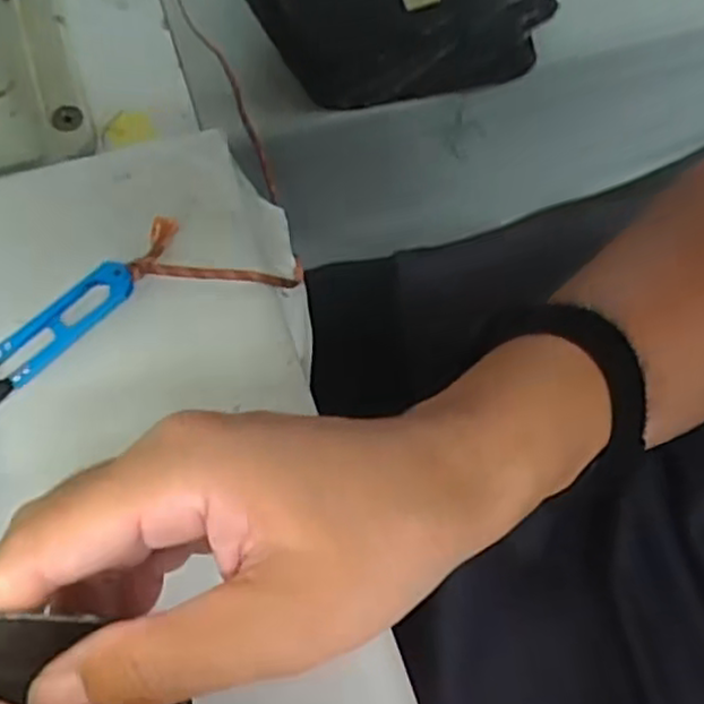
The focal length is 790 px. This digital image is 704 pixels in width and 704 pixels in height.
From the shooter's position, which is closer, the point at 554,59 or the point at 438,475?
the point at 438,475

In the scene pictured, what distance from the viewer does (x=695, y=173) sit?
0.35 meters

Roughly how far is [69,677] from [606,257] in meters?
0.26

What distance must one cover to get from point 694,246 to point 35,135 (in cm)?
30.4

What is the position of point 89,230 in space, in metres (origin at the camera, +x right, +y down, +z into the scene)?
(-0.125, -0.057, 0.379)

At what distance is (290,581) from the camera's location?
18.8 cm

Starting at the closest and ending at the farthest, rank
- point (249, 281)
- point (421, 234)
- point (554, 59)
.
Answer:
1. point (249, 281)
2. point (554, 59)
3. point (421, 234)

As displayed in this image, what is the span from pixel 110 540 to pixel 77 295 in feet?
0.63

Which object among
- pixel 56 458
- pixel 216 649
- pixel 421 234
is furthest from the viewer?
pixel 421 234

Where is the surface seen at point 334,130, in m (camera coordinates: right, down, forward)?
(-0.015, -0.185, 0.681)

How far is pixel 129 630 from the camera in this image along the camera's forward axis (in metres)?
0.18

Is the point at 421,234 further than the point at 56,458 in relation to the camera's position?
Yes

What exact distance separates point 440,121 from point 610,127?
0.749 feet

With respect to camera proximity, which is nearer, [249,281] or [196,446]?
[196,446]

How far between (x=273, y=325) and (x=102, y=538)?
186mm

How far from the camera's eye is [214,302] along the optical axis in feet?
1.18

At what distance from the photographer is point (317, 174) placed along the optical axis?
73.9 centimetres

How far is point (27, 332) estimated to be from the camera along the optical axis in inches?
13.74

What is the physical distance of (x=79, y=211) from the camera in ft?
1.24

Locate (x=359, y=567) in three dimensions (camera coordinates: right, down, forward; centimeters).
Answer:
(0.2, 5.4, 19.4)

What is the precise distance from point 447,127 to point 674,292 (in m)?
0.46

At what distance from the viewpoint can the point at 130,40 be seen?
0.46m

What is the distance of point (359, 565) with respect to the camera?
0.19 metres
